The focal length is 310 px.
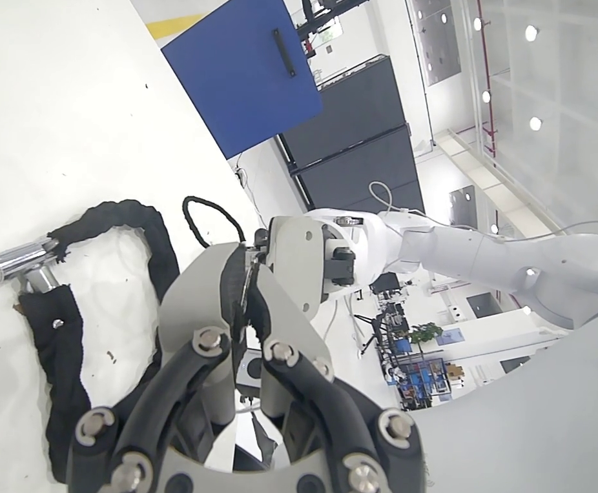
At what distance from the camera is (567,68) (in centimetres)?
442.6

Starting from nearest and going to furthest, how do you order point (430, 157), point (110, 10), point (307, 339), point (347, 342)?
1. point (307, 339)
2. point (110, 10)
3. point (347, 342)
4. point (430, 157)

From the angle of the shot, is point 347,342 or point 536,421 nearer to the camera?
point 536,421

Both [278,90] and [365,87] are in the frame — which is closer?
[278,90]

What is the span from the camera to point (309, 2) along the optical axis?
244.9cm

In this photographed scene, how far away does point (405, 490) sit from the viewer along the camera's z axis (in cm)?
6.1

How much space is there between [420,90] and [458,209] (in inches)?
96.56

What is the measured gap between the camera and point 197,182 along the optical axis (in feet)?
1.628

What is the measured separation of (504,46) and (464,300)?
14.270 feet

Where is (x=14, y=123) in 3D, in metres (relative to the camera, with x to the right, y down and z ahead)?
(-0.232, -0.104, 0.220)

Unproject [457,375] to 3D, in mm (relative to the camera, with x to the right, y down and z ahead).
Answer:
(2728, 2229, 5521)

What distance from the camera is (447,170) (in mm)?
6881

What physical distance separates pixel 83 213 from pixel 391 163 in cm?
444.4

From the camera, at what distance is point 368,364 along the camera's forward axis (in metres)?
5.224

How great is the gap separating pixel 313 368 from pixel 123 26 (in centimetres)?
57.7

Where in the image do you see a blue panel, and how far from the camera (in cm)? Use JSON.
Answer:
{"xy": [241, 68], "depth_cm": 99.4}

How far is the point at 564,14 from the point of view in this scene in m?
4.145

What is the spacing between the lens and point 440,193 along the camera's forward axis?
6951mm
